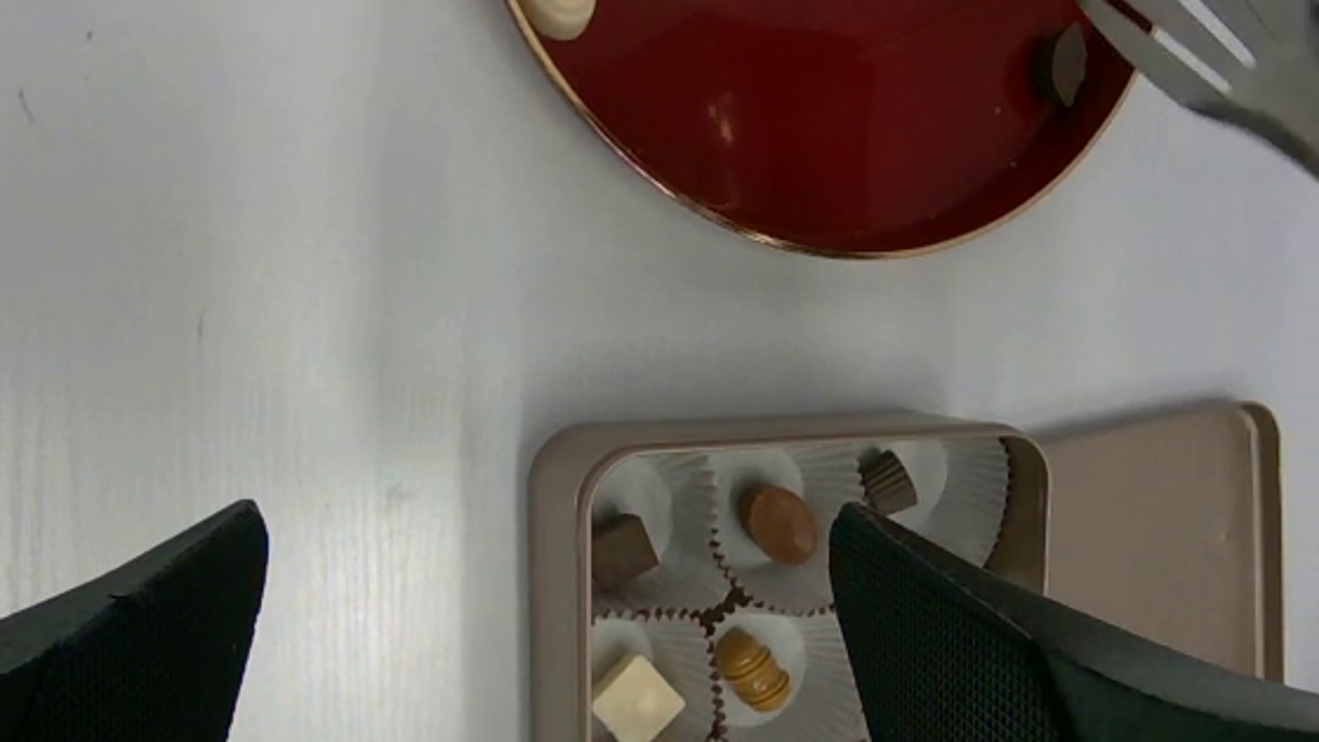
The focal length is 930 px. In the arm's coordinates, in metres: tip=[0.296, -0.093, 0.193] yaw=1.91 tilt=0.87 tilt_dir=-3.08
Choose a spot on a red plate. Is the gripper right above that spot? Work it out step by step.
Red plate: at (834, 102)
Going straight down, the gripper lands at: (395, 443)
Gap right in the image ≈ 0.167 m
Gap up in the image ≈ 0.128 m
Image right, in the arm's axes = (cos(yaw), sin(yaw)) = (cos(1.91), sin(1.91)) = (-0.333, 0.943)
Image up, in the arm's axes = (-sin(yaw), cos(yaw)) = (-0.943, -0.333)
Move = gap right * image right + gap up * image up = 0.167 * (-0.333, 0.943) + 0.128 * (-0.943, -0.333) = (-0.176, 0.115) m
Target = tip + move = (0.296, -0.093) + (-0.176, 0.115) = (0.120, 0.022) m
Length of the move = sqrt((-0.176)^2 + 0.115^2) = 0.210 m
Lined up (within 0.02 m)? 0.210 >= 0.02, so no
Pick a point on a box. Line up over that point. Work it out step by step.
Box: at (1143, 521)
Going straight down, the gripper lands at: (395, 443)
Gap right in the image ≈ 0.343 m
Gap up in the image ≈ -0.046 m
Image right, in the arm's axes = (cos(yaw), sin(yaw)) = (cos(1.91), sin(1.91)) = (-0.333, 0.943)
Image up, in the arm's axes = (-sin(yaw), cos(yaw)) = (-0.943, -0.333)
Move = gap right * image right + gap up * image up = 0.343 * (-0.333, 0.943) + (-0.046) * (-0.943, -0.333) = (-0.071, 0.339) m
Target = tip + move = (0.296, -0.093) + (-0.071, 0.339) = (0.225, 0.246) m
Length of the move = sqrt((-0.071)^2 + 0.339^2) = 0.346 m
Lined up already (within 0.02 m)? 0.346 >= 0.02, so no
